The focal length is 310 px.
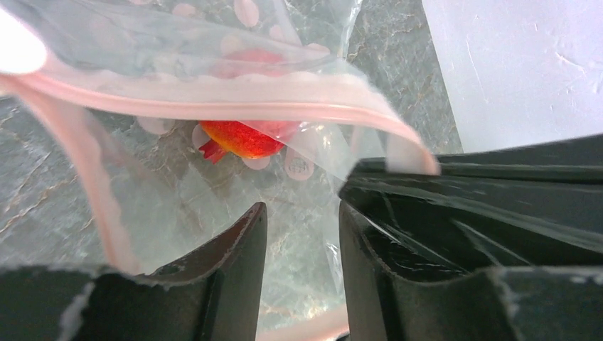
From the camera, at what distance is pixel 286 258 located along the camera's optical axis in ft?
0.896

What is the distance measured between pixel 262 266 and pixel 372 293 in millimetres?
65

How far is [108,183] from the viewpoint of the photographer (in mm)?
189

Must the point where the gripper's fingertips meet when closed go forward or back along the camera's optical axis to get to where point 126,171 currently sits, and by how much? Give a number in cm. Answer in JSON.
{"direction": "forward", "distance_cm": 4.7}

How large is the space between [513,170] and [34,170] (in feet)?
0.726

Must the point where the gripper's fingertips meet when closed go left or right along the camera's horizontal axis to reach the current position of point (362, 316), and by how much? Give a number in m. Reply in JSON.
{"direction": "right", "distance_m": 0.018}

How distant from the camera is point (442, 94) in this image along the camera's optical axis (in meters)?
0.521

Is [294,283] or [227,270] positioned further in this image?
[294,283]

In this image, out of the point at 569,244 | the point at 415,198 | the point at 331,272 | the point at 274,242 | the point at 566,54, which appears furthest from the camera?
the point at 566,54

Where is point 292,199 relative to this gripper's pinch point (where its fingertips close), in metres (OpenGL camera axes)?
(-0.011, -0.008, -0.135)

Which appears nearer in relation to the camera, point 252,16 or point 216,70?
point 216,70

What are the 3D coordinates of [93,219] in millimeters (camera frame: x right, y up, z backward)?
(-127, -29, -182)

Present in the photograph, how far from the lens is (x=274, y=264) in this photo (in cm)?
26.5

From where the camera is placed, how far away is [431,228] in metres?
0.093

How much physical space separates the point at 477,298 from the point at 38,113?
8.73 inches

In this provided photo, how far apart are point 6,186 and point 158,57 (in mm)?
117

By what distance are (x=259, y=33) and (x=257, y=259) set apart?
0.742 feet

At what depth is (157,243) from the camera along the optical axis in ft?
0.672

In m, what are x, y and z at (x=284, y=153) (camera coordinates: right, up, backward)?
(-0.020, 0.017, -0.283)

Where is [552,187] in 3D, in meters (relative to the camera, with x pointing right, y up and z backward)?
(0.059, -0.004, -0.073)

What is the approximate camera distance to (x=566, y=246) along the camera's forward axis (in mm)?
69

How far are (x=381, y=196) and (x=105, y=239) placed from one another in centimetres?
17.4

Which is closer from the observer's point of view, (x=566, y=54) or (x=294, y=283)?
(x=294, y=283)

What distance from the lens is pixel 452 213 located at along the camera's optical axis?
0.084 meters

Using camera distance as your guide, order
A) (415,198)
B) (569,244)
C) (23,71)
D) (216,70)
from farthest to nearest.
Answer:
1. (216,70)
2. (23,71)
3. (415,198)
4. (569,244)

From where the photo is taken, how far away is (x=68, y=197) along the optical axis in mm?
176

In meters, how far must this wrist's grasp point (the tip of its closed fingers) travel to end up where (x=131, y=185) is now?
0.122
